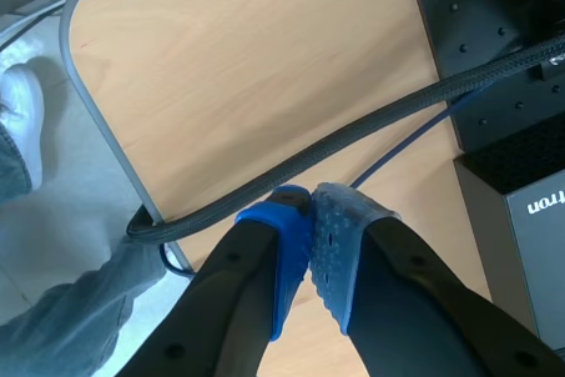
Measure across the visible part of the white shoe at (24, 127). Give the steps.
Actual span ≈ 6.9 cm
Edges: (3, 127), (41, 127)
Span in the image = 41 − 3 = 38 px
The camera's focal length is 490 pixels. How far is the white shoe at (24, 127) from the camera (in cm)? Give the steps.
Distance from the camera = focal length × actual span / span in the image = 490 × 6.9 / 38 = 89.0 cm
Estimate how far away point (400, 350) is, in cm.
9.0
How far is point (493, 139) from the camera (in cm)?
38.4
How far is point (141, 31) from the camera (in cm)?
33.2
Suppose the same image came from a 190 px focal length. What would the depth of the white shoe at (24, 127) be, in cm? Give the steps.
Distance from the camera = focal length × actual span / span in the image = 190 × 6.9 / 38 = 34.5 cm
